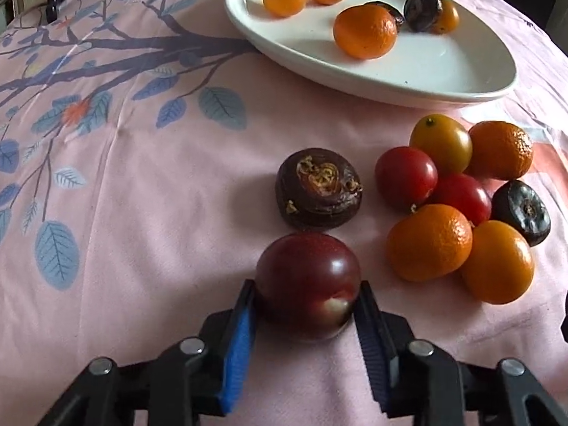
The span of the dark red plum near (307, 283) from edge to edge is 3.6 cm.
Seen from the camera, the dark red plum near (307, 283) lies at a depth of 9.9 cm.
